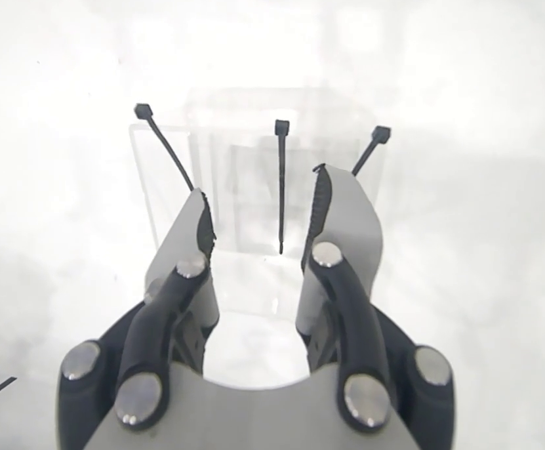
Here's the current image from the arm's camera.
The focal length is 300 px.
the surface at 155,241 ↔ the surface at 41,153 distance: 8.4 centimetres
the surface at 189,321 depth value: 8.1 centimetres
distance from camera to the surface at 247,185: 15.9 centimetres
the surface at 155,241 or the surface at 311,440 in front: the surface at 311,440
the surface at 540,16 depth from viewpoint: 9.4 centimetres
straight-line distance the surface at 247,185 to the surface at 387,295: 10.7 centimetres
